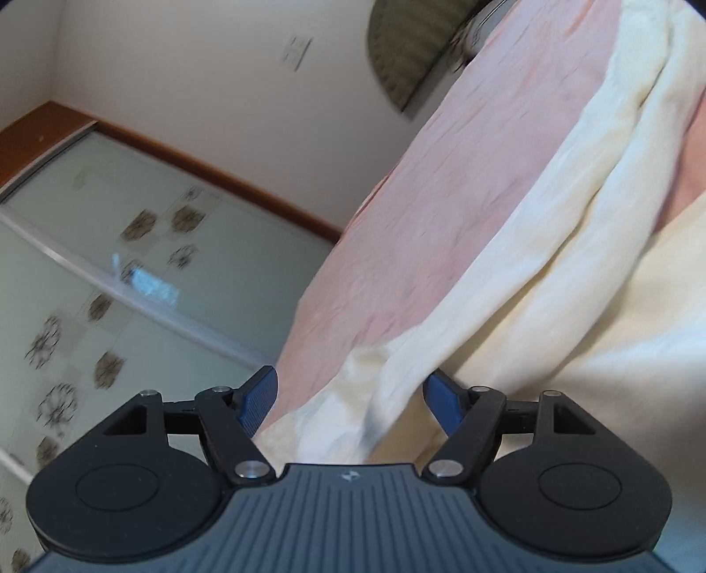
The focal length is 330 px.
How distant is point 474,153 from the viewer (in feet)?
1.18

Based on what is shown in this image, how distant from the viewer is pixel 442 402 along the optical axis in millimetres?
110

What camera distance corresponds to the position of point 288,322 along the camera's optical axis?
1.45 meters

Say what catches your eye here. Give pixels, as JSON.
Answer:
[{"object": "pants", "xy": [508, 282]}]

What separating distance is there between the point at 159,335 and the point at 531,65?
1.34 m

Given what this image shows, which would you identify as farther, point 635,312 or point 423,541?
point 635,312

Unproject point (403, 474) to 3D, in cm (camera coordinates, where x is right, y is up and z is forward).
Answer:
(1.0, -3.3, 5.6)

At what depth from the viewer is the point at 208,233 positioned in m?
1.52

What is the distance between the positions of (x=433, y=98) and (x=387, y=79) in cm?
21.5

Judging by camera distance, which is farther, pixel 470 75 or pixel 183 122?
pixel 183 122

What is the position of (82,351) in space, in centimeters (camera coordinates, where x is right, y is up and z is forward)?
(-100.0, -19.5, 90.5)

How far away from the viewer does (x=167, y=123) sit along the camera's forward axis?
1.49m

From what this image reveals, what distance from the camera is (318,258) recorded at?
1.77 m

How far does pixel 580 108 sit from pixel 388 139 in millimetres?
1380

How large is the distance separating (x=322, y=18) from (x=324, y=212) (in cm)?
107.1

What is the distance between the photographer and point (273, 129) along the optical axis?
1.49m

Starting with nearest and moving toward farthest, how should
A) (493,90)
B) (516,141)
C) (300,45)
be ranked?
(516,141), (493,90), (300,45)

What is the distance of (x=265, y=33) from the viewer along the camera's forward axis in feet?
3.65
